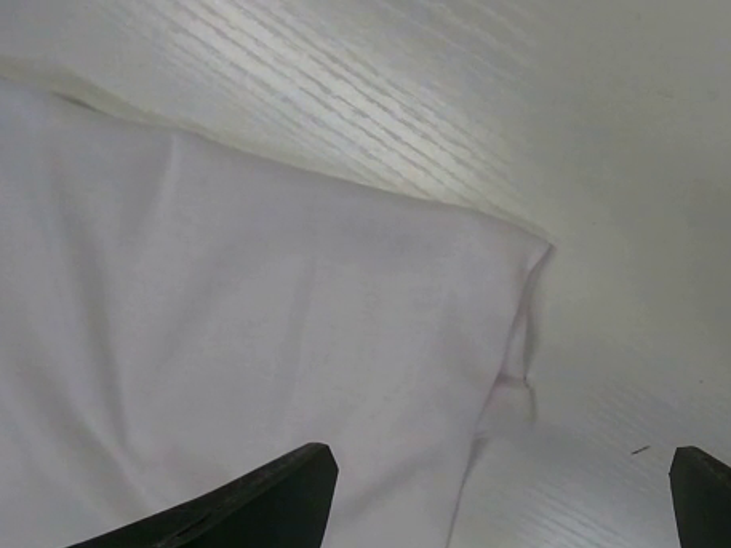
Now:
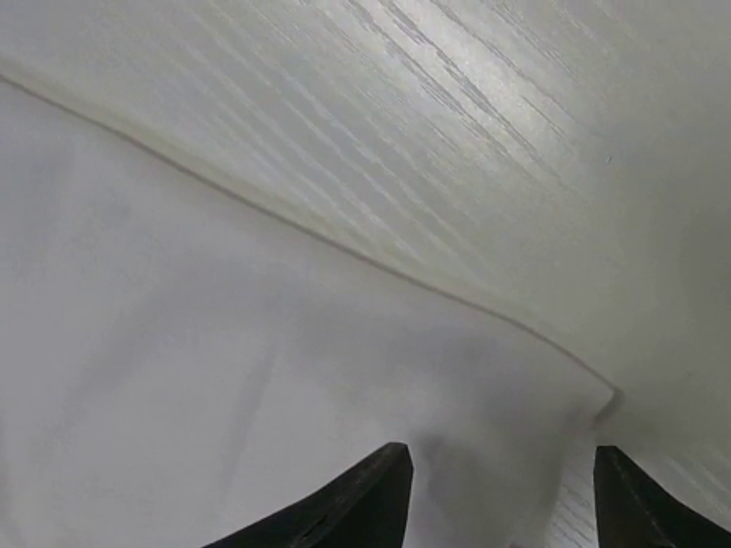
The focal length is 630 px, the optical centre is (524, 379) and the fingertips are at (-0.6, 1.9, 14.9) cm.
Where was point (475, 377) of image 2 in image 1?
[454, 254]
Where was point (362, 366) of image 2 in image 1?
[376, 262]
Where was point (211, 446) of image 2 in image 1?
[276, 346]
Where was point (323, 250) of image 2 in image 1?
[342, 186]
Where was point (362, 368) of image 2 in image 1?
[376, 263]
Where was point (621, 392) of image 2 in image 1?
[554, 246]
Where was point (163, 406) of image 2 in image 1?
[239, 323]
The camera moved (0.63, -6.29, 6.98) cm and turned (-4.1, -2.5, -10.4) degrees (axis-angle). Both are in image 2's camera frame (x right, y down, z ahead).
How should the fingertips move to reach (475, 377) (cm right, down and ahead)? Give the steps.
Same point in image 1: (454, 254)
Lens distortion: small
Without the rotation = (454, 254) rotated by (4.1, 2.5, 10.4) degrees = (509, 199)
Disparity in y = 199 - 377 = -178 px
Pixels from centre = 199 - 379 = -180 px
Depth = (focal length · move down - pixels from centre · move ahead) / disparity = (630 · (-6.29) - (-180) · 6.98) / (-178) = (-3962.7 - (-1256.4)) / (-178) = -2706.3 / (-178) = 15.2 cm
Right of the camera = (x - centre x) · depth / focal length = (475 - 524) · 15.2 / 630 = -1.2 cm
Down from the camera = (y - centre y) · depth / focal length = (377 - 379) · 15.2 / 630 = 0.0 cm
From the fingertips = (right, down, depth) - fingertips = (-1.2, 0.0, 15.2) - (-0.6, 1.9, 14.9) = (-0.6, -1.9, 0.3) cm
Would closing now pinch that exact spot? no
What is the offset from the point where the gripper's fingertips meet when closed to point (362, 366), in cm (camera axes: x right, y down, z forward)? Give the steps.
Same point in image 1: (376, 262)
Lens distortion: small
Without the rotation = (376, 262) rotated by (4.1, 2.5, 10.4) degrees = (430, 193)
Disparity in y = 193 - 366 = -173 px
Pixels from centre = 193 - 379 = -186 px
Depth = (focal length · move down - pixels from centre · move ahead) / disparity = (630 · (-6.29) - (-186) · 6.98) / (-173) = (-3962.7 - (-1298.28)) / (-173) = -2664.42 / (-173) = 15.4 cm
Right of the camera = (x - centre x) · depth / focal length = (362 - 524) · 15.4 / 630 = -4.0 cm
Down from the camera = (y - centre y) · depth / focal length = (366 - 379) · 15.4 / 630 = -0.3 cm
From the fingertips = (right, down, depth) - fingertips = (-4.0, -0.3, 15.4) - (-0.6, 1.9, 14.9) = (-3.4, -2.2, 0.5) cm
Would closing now pinch that exact spot? no
